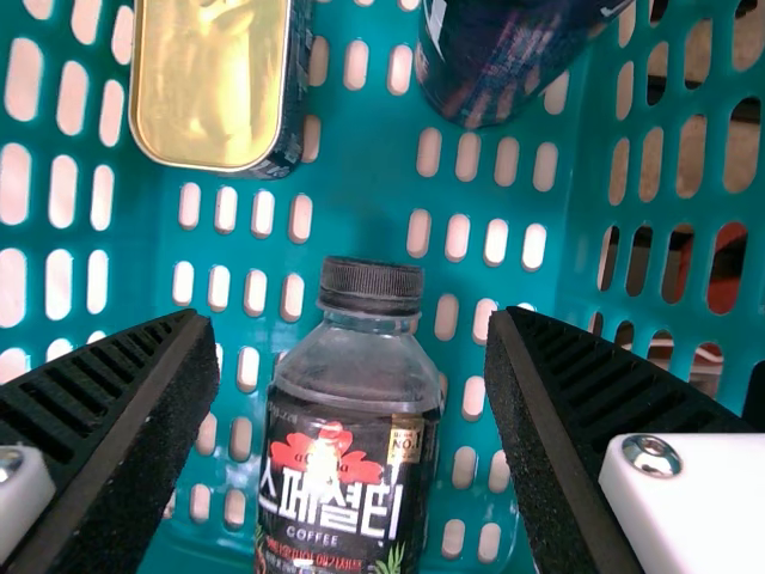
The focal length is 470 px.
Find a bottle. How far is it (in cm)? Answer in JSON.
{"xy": [349, 451], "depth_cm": 15.5}
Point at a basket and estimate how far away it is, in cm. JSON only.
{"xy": [115, 239], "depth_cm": 19.6}
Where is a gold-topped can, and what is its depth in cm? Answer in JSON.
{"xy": [219, 77], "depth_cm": 16.5}
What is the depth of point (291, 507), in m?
0.159
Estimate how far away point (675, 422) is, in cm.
7.7
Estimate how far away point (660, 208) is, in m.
0.154
